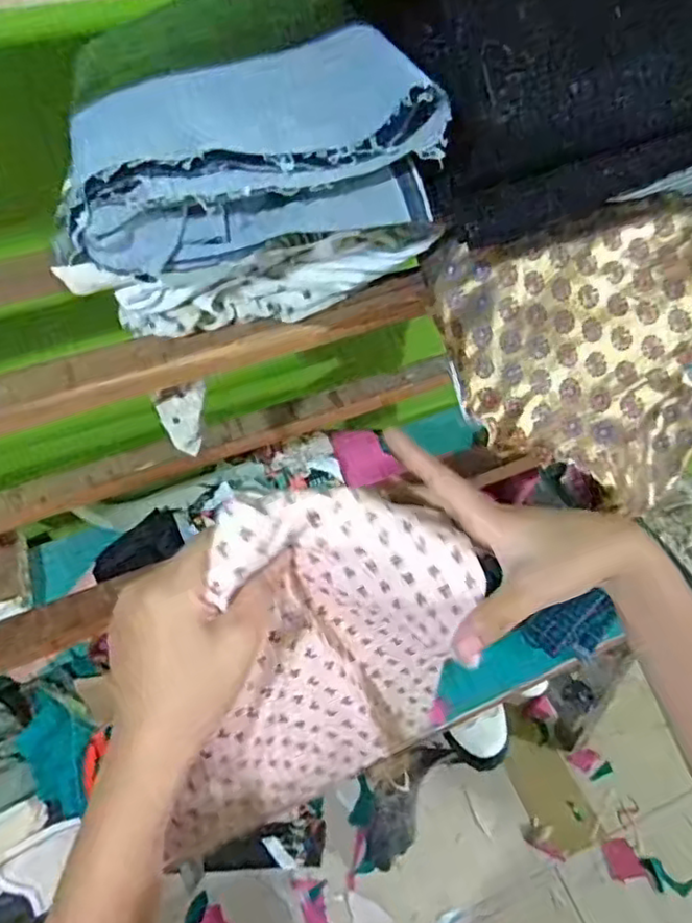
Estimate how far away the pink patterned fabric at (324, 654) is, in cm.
37.9
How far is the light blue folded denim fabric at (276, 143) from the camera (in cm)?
40.9
